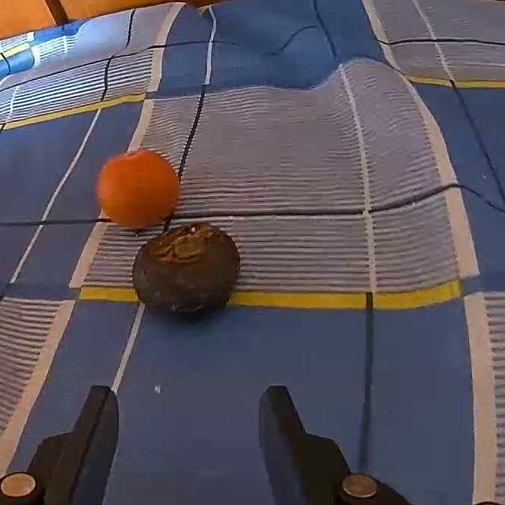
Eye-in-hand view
Q: Is the width of the orange located at (x=137, y=184) shorter than 6.7 cm? Reply YES or NO.
A: YES
Q: Compared with the orange located at (x=137, y=184), is the dark round fruit located at (x=187, y=271) down or up in the picture?
A: Down
